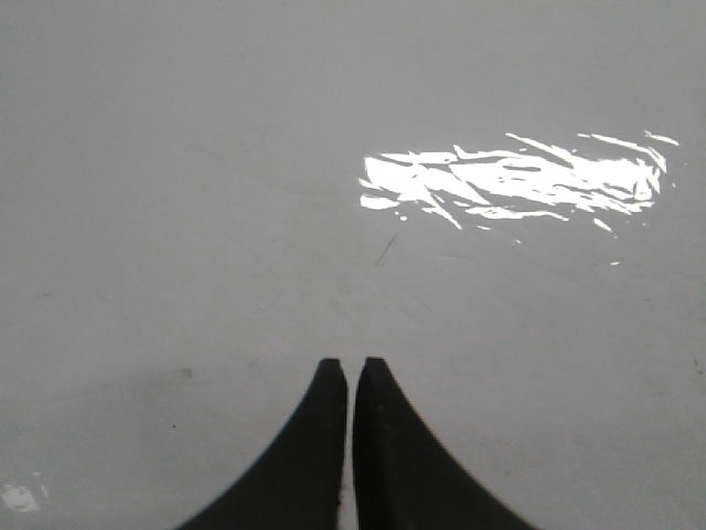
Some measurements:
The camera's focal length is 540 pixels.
[INFO] straight-line distance the surface at (672,65) to the surface at (259,106) (cm): 19
[INFO] the surface at (672,65) distance from lens (cm): 25
[INFO] the surface at (458,411) depth (from camera) (cm): 19
